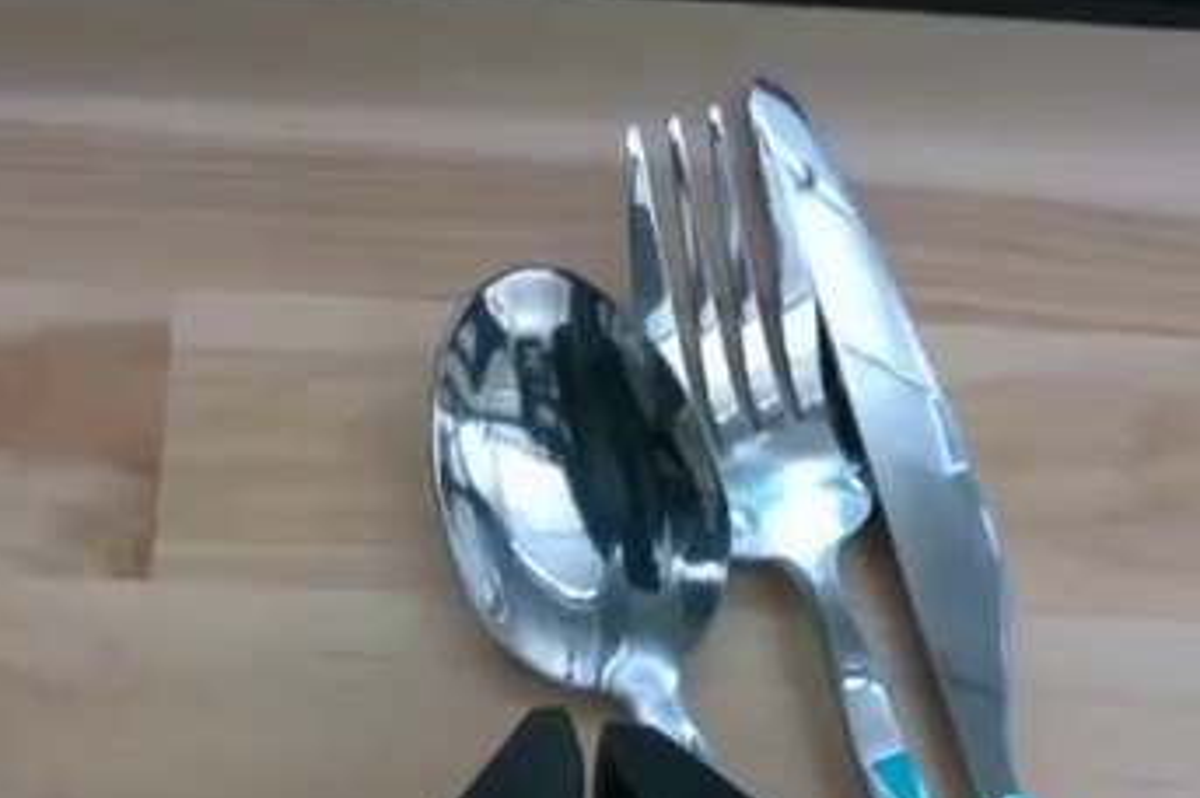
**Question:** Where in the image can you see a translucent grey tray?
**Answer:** No translucent grey tray in view.

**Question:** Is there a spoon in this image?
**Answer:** Yes.

